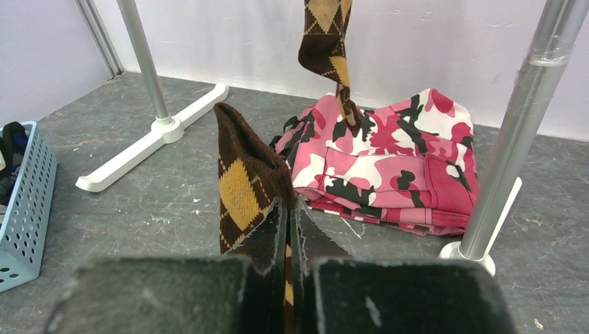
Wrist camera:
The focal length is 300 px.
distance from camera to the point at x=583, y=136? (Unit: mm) 549
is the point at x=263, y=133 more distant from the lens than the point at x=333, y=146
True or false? true
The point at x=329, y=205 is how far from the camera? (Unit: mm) 433
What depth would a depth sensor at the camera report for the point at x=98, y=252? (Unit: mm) 406
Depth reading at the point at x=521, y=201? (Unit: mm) 433
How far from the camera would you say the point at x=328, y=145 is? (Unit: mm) 484
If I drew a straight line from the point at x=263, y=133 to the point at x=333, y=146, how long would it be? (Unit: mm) 165
